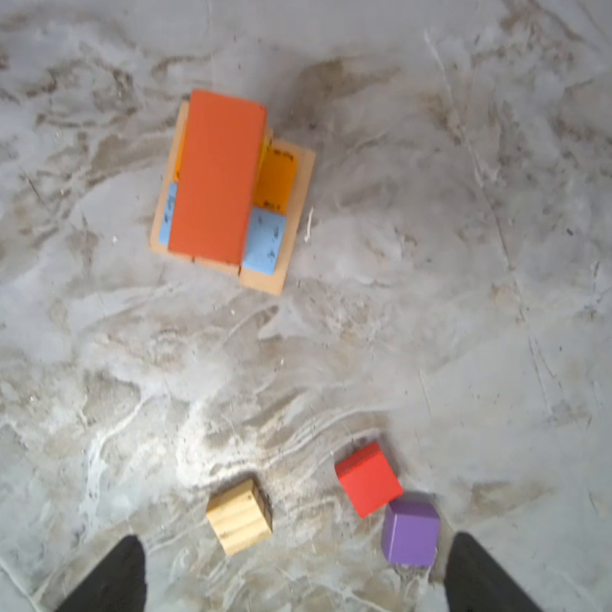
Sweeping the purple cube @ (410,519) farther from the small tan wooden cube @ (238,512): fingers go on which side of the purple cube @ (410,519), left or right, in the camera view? left
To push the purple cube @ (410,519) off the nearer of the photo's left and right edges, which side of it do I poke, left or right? left
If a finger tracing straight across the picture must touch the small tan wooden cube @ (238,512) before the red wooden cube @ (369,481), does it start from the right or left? left
